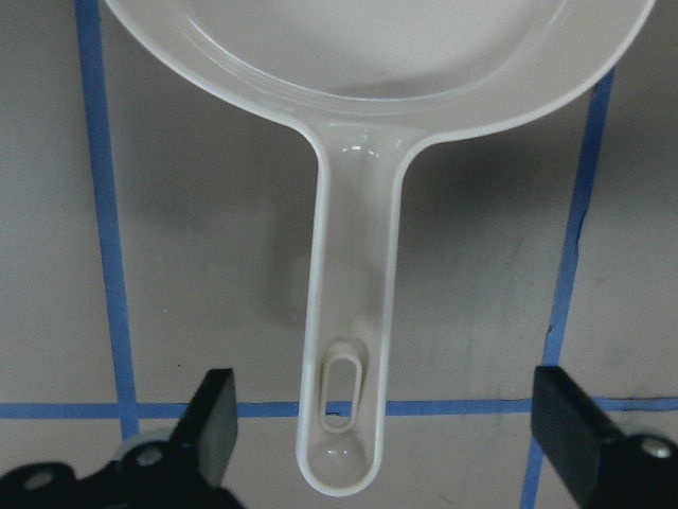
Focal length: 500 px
(1) What is the direct line distance between the point at (x=507, y=157) and the point at (x=253, y=403), in centimetres? Just the number.
Solution: 18.9
(2) How far off is the point at (x=596, y=309) from whoever took this picture, in centimetres? Just the number.
Solution: 27.7
(3) The point at (x=507, y=185) is how far from the camera, in centimetres? Just the number.
Solution: 25.1
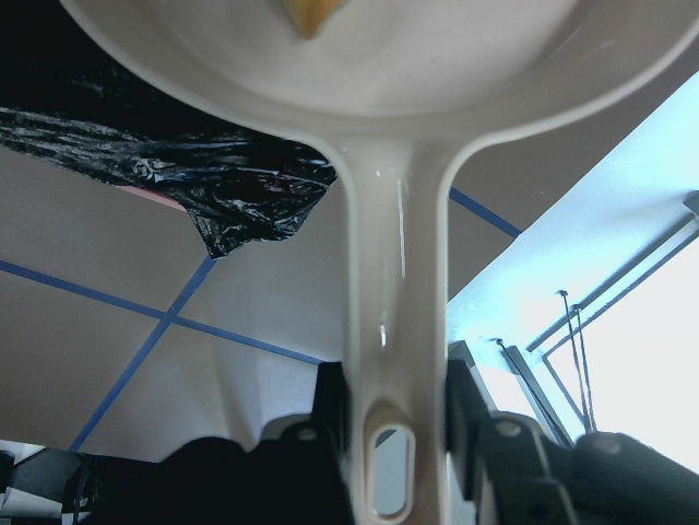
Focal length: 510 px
(4) What is the direct line distance between the point at (x=512, y=459) and the point at (x=400, y=79), in centimetres? Just the number.
Solution: 15.0
(5) How far off is the point at (x=234, y=482) from whoever took this picture, in centimetres? Just the number.
Solution: 10.1
(6) The point at (x=400, y=79) is how far from the camera, in centimetres? Just the number.
Solution: 19.9
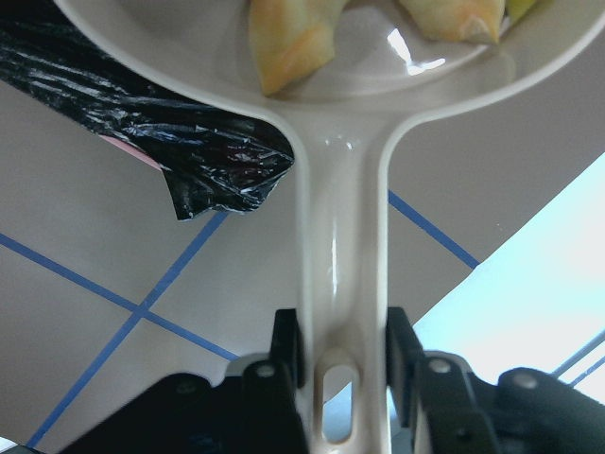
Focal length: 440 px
(7) What is the direct line distance between the point at (x=23, y=96) and the point at (x=406, y=68), in centimetres? Just the number.
Solution: 28.5
(8) How far off is the point at (x=190, y=233) from whoever took this picture, in centimetres? Just the number.
Solution: 39.3
(9) The point at (x=151, y=256) is how far from the camera, in centimetres? Just the number.
Solution: 39.9
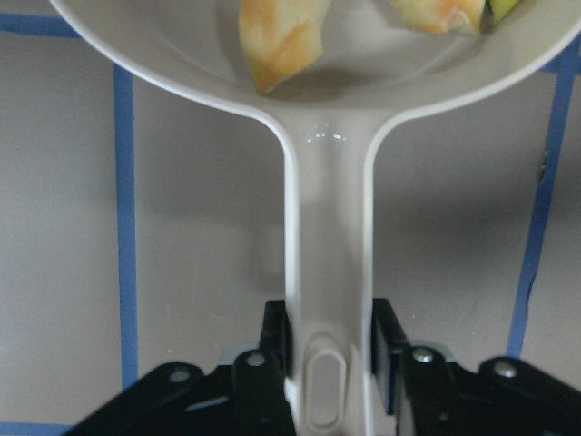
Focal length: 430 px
(10) What is the direct line distance between the point at (x=311, y=123) and the point at (x=54, y=334), in centimetres? Just the number.
Solution: 20.5
(11) How far off is the point at (x=146, y=328) from whoever took this picture, in centimetres? Just the number.
Solution: 25.1
(12) The point at (x=39, y=112) is how far from the camera, in centimetres? Just the number.
Solution: 22.1
